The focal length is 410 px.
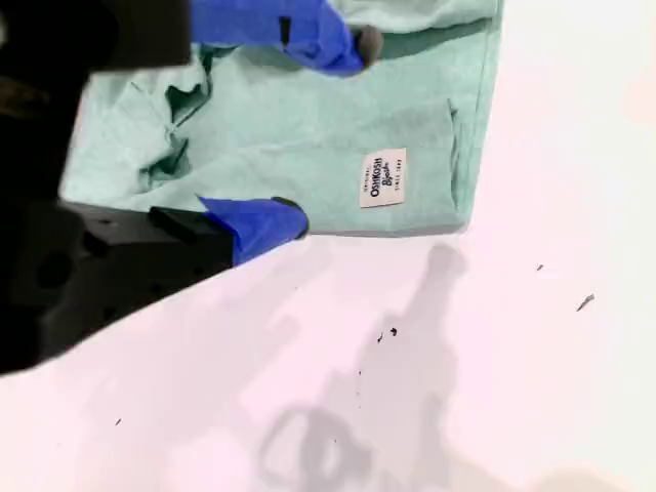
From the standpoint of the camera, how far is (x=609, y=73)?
0.389ft

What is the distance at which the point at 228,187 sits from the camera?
0.19 meters

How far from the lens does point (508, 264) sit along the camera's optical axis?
0.13 metres

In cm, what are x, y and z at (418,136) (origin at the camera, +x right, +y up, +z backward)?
(3.2, 4.2, -14.9)

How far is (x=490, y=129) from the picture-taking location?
0.455 feet

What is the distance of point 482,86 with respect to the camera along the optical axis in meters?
0.14

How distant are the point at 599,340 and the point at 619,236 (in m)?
0.03

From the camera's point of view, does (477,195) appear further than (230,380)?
No

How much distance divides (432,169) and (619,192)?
0.187 feet

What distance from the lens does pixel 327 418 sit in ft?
0.57

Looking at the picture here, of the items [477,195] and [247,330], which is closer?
[477,195]

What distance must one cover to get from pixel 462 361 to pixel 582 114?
3.46 inches

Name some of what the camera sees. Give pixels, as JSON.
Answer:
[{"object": "small white label", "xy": [384, 179]}, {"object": "t-shirt", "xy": [309, 122]}]

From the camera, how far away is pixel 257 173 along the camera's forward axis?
7.25 inches

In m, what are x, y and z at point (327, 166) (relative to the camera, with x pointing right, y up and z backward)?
(-0.002, 0.036, -0.169)

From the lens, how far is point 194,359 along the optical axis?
0.23 metres

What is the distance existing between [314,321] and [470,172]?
92 mm

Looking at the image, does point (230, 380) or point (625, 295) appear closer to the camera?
point (625, 295)
